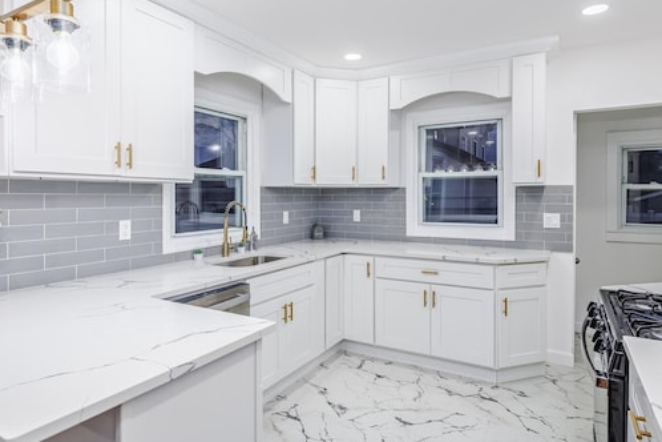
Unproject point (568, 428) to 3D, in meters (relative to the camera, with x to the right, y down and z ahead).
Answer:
(1.37, 1.18, 2.50)

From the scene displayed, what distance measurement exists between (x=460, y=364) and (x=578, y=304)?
6.11ft

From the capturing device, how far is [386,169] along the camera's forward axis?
149 inches

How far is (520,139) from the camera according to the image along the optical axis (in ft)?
10.6

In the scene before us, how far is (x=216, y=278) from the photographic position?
233 cm

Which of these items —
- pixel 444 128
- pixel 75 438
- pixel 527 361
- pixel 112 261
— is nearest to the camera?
pixel 75 438

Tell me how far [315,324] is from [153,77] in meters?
1.98

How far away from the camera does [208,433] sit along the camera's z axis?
136 cm

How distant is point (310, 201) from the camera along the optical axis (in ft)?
14.0

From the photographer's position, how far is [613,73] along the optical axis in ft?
10.3

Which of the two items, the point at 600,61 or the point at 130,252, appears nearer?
the point at 130,252

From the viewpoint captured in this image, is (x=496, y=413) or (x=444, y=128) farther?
(x=444, y=128)

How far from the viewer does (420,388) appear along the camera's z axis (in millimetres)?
3021

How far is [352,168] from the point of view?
3847 millimetres

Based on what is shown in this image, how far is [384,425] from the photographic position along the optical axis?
2.54 meters

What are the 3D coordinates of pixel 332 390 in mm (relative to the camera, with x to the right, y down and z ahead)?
(16, 1153, 2984)

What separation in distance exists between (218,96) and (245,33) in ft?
1.75

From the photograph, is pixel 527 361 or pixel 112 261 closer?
pixel 112 261

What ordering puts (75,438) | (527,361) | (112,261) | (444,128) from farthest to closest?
(444,128), (527,361), (112,261), (75,438)

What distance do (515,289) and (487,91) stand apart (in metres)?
1.53

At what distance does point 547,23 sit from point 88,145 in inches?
112

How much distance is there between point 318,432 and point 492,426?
1.01m

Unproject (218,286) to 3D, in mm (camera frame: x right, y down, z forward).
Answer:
(-601, 350, 2330)
